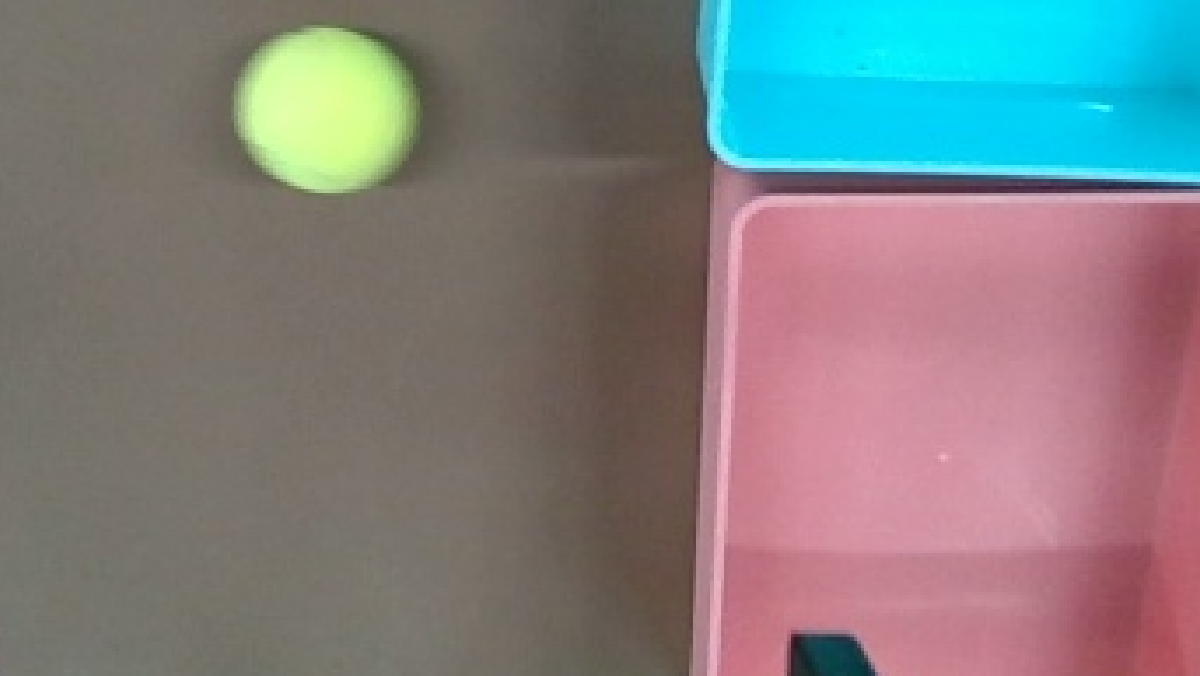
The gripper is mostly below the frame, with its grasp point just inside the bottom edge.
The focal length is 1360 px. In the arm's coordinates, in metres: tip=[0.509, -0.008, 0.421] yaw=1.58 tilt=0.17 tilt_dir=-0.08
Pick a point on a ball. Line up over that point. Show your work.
Ball: at (323, 96)
Where the gripper would land: (470, 27)
Error right in the image ≈ -0.058 m
Error up in the image ≈ -0.019 m
Image right, in the arm's axes = (cos(yaw), sin(yaw)) = (cos(1.58), sin(1.58)) = (-0.009, 1.000)
Image up, in the arm's axes = (-sin(yaw), cos(yaw)) = (-1.000, -0.009)
Move = error right * image right + error up * image up = -0.058 * (-0.009, 1.000) + (-0.019) * (-1.000, -0.009) = (0.020, -0.058) m
New position = tip + move = (0.509, -0.008) + (0.020, -0.058) = (0.529, -0.066) m
Length of the move = sqrt(0.020^2 + (-0.058)^2) = 0.061 m
Lined up already (within 0.02 m)? 0.061 >= 0.02, so no
